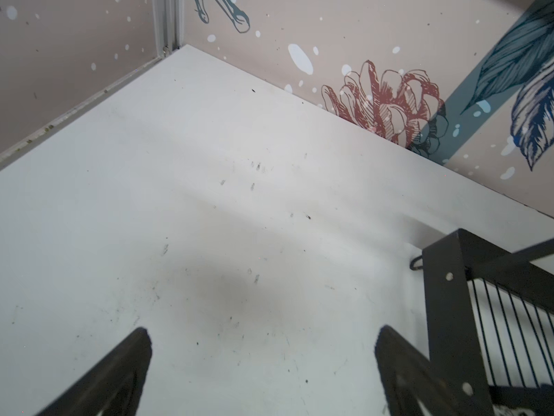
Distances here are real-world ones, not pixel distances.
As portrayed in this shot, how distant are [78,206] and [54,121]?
0.196 metres

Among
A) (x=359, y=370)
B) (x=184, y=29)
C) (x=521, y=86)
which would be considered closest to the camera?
(x=359, y=370)

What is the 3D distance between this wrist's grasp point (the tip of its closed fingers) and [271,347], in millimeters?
144

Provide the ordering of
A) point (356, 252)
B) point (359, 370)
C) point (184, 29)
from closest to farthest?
point (359, 370), point (356, 252), point (184, 29)

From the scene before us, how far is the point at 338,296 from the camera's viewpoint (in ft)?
0.881

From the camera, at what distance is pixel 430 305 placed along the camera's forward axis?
26.0 cm

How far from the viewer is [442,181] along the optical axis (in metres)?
0.464

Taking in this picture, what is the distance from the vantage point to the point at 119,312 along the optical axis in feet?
0.639

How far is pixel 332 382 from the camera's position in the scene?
0.221 m

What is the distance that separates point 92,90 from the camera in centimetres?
36.8

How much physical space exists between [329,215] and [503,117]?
0.396 meters

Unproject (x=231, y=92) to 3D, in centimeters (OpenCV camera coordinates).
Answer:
(-8.3, -19.3, 41.1)

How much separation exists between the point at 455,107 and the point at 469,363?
1.407ft

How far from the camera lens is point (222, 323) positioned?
0.217 metres

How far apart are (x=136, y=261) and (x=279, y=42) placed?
1.442 feet

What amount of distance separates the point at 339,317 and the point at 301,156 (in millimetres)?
223

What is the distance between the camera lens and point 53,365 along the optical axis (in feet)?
0.541

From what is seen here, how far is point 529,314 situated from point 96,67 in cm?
70.1

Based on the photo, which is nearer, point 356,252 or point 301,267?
point 301,267

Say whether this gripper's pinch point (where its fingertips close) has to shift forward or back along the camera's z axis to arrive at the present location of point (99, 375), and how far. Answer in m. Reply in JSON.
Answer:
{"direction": "back", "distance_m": 0.027}

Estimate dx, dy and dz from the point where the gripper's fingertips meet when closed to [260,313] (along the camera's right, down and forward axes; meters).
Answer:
(-0.009, 0.048, 0.137)

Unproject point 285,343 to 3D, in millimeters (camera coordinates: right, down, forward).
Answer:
(7, 119, 225)

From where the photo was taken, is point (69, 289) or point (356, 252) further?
point (356, 252)

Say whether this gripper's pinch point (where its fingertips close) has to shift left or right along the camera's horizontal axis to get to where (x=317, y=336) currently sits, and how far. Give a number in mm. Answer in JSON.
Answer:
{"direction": "right", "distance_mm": 47}

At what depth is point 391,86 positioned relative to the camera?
0.458 meters

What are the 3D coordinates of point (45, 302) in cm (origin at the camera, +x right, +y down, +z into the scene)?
(-19.0, 7.2, 18.1)

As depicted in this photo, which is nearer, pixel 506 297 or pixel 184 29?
pixel 506 297
